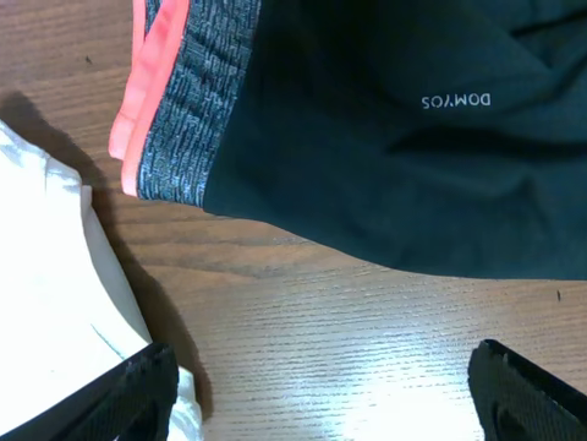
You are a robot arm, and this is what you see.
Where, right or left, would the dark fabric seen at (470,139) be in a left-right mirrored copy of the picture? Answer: left
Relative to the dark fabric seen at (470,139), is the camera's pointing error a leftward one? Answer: yes
